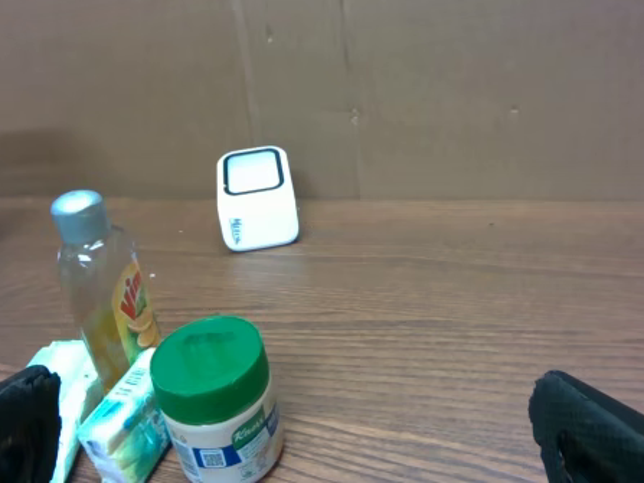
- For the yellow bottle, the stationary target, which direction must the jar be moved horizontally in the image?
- Left.
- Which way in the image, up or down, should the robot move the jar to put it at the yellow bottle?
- Up.
